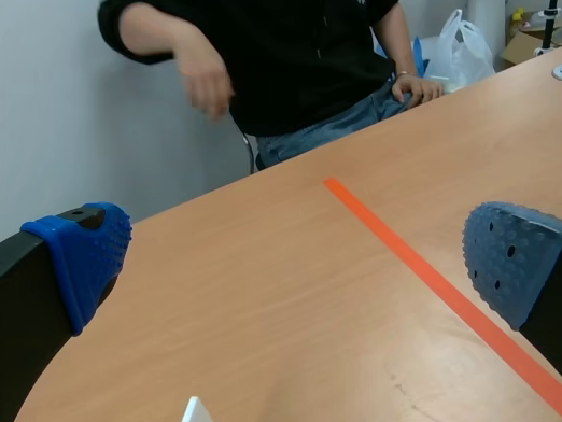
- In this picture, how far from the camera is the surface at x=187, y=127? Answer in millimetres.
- The camera is 1065 mm from the surface at x=187, y=127.
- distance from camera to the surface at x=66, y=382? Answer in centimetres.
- Roughly 42.8 cm.
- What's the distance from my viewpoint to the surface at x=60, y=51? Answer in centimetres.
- It's 80.4 cm away.
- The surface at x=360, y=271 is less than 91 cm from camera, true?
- Yep
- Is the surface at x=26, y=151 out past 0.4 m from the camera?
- Yep
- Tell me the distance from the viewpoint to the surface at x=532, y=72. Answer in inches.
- About 28.6 in from the camera.
